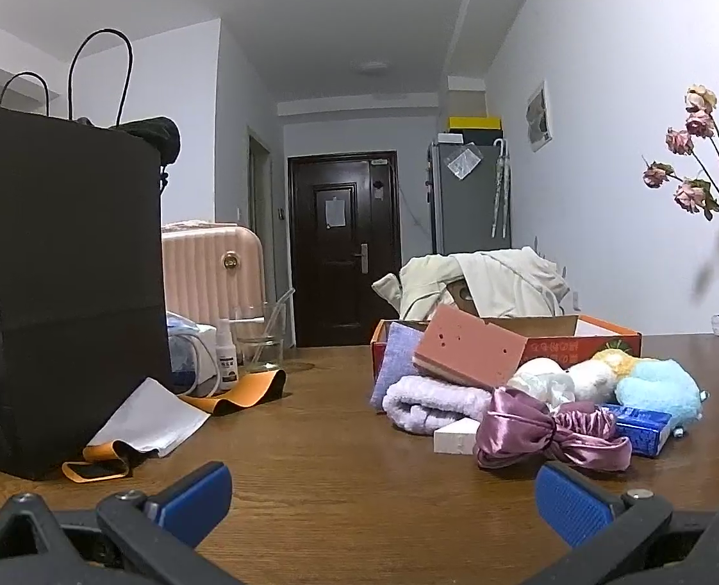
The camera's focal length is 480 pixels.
**Question:** Need depth of the surface at (423, 194) from the camera. Use feet.
**Answer:** 16.6

**Question:** Is the surface at (327, 305) at less than 10 ft from the camera? Write 1 for yes and 0 for no.
**Answer:** 0

**Question:** For this image, determine the depth of the surface at (227, 18). Use feet.
**Answer:** 9.6

**Question:** Please report the distance between the lens and the surface at (430, 533). Use feet.
**Answer:** 0.8

